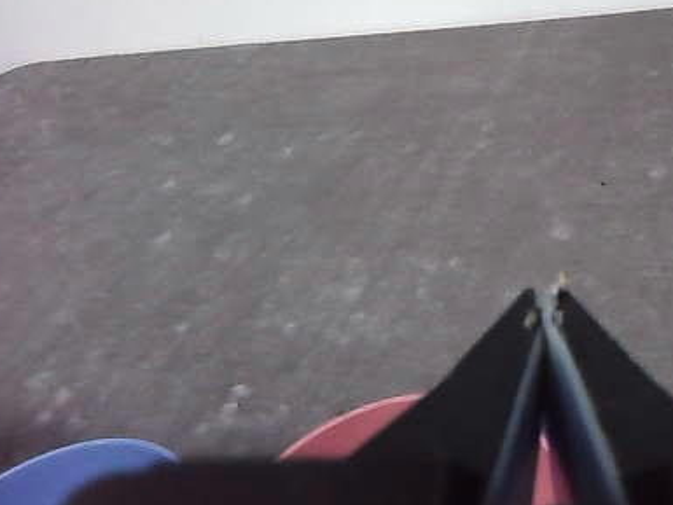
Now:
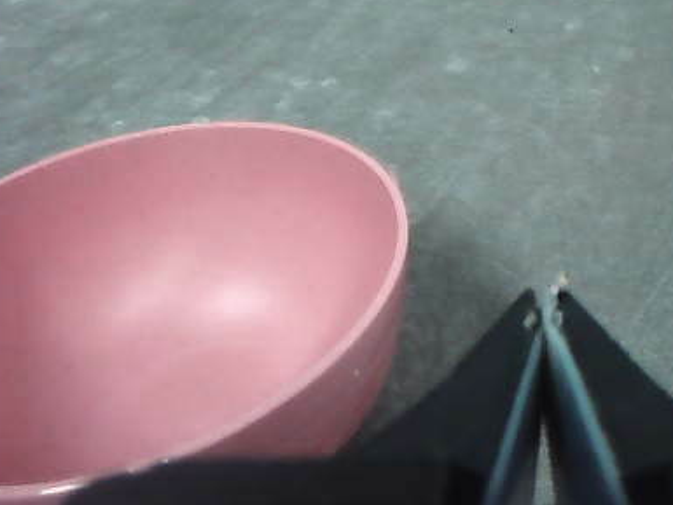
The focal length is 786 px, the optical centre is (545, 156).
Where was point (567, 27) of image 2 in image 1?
[652, 174]
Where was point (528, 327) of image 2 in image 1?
on the gripper
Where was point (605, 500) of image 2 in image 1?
on the gripper
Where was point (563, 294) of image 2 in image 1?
on the gripper
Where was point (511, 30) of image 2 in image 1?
[602, 183]
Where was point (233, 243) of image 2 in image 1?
hidden
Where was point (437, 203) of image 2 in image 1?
hidden
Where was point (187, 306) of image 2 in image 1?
out of view
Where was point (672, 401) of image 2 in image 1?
on the gripper
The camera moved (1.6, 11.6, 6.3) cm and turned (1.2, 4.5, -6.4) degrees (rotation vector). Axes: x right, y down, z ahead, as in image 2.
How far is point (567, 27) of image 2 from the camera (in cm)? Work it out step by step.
In image 1: (652, 174)
Lens distortion: small
Without the rotation = (652, 174) rotated by (-1.2, -4.5, 6.4) degrees = (586, 199)
Disparity in y = 199 − 27 = 172 px
Pixels from centre = 199 − 156 = 43 px
Depth = (focal length × move down − pixels from centre × move ahead) / disparity = (786 × 11.6 − 43 × 6.3) / 172 = (9117.6 − 270.9) / 172 = 8846.7 / 172 = 51.4 cm
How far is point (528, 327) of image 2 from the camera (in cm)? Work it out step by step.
In image 1: it moves with the camera, so can't triangulate
Depth by eye ≈ 11.1 cm
